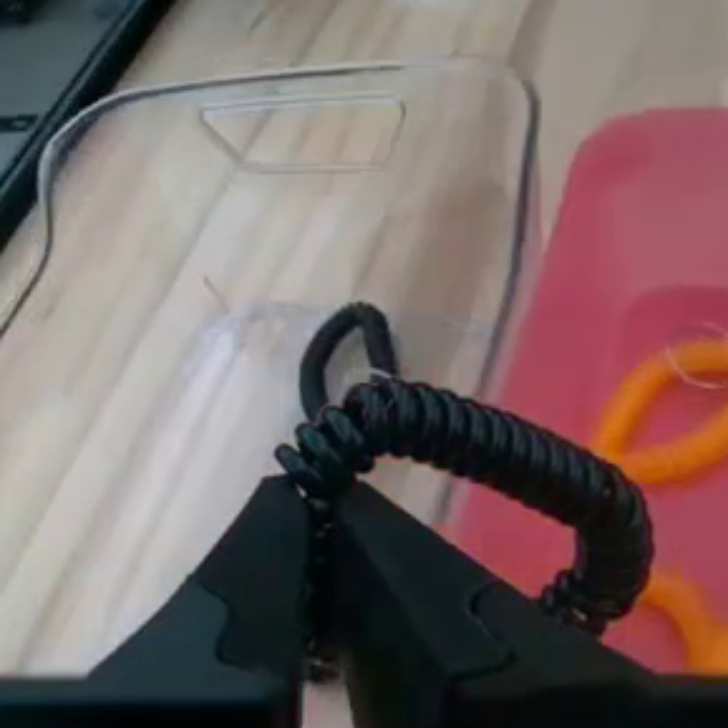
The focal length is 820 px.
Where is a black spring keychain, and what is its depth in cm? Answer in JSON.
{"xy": [399, 419], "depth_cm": 9.9}
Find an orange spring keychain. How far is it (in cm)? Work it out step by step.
Pixel: (678, 459)
Edges: (659, 355), (720, 460)
Size in the image = √((720 − 659)² + (460 − 355)²) = 121 px
True size ≈ 3.7 cm
Distance from the camera = focal length × true size / size in the image = 820 × 3.7 / 121 = 25.1 cm
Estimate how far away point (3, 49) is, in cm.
299.2
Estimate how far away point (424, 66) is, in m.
0.404
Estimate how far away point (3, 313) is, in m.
0.435
